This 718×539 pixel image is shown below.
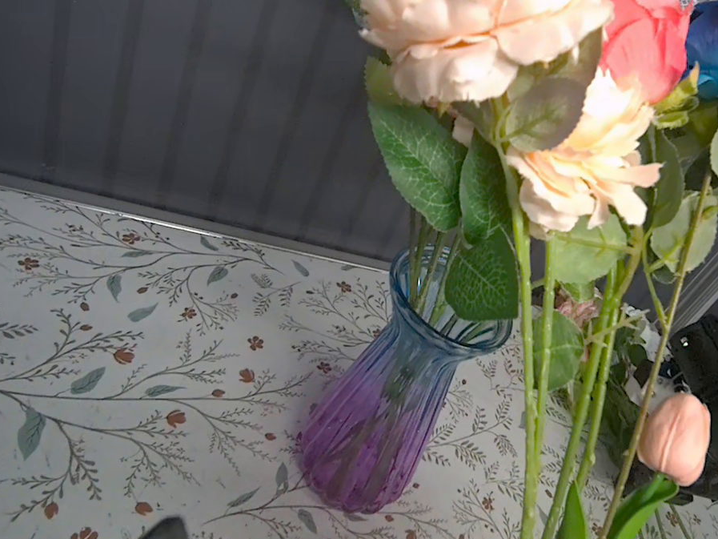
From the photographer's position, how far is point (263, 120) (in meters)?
0.64

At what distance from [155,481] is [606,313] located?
1.246 feet

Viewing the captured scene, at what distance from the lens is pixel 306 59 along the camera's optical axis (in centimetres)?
59.8

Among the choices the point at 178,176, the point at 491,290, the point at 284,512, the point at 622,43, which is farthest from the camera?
the point at 178,176

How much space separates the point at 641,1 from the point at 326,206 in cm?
54.0

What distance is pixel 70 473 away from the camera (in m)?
0.45

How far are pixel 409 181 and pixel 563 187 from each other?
2.21 inches

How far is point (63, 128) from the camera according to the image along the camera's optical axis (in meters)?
0.64

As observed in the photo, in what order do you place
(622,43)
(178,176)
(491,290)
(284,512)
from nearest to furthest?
(491,290) < (622,43) < (284,512) < (178,176)

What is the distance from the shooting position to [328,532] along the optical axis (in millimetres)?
481

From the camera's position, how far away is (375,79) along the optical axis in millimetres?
202

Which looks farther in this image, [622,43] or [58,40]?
[58,40]

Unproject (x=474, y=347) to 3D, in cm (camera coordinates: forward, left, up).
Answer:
(36.9, -8.3, -5.0)

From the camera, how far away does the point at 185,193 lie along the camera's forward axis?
69.9cm

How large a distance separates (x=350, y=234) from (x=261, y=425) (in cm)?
30.5

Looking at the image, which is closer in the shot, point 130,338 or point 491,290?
point 491,290

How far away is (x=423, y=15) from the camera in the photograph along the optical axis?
0.446 ft

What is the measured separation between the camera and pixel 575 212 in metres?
0.17

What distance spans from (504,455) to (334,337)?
0.23 meters

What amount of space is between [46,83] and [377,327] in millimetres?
418

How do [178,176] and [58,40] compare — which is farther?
[178,176]

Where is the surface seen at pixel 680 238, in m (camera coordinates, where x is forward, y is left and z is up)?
(0.247, -0.163, 0.014)

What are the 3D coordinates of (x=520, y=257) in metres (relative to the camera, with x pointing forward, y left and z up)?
(0.173, -0.055, 0.004)
